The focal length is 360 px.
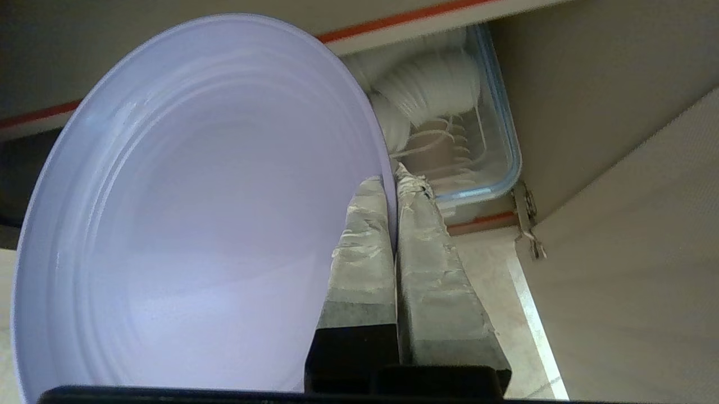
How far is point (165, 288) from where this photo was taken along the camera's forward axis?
0.588ft

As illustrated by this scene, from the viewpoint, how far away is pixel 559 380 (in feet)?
1.928

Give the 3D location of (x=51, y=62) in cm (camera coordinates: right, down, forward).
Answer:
(-26.5, -12.2, 30.4)

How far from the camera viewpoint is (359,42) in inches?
10.12

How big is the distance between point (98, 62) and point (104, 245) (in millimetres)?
193

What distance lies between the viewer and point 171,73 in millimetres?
176

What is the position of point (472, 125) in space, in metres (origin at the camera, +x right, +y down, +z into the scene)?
(0.141, -0.099, 0.455)

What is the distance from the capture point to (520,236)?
21.35 inches

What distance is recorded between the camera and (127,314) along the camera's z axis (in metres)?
0.178

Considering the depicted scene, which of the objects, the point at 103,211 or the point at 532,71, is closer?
the point at 103,211

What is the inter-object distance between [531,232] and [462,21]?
1.121 feet

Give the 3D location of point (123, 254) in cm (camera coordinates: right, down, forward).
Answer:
(-12.4, 2.6, 18.6)

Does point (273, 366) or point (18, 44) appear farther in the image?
point (18, 44)

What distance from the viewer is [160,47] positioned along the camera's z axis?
167 mm

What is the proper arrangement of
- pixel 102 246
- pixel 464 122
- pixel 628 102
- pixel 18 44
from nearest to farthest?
1. pixel 102 246
2. pixel 628 102
3. pixel 18 44
4. pixel 464 122

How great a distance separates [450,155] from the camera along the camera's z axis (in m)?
0.436

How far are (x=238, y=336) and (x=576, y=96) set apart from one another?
0.316 meters

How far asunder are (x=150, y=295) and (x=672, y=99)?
0.301 metres

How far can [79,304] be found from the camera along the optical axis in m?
0.178

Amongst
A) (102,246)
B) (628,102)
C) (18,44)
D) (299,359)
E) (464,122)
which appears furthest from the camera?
(464,122)

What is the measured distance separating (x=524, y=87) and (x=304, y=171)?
351 millimetres

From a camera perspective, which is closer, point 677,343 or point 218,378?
point 218,378

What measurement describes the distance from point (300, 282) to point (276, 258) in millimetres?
16
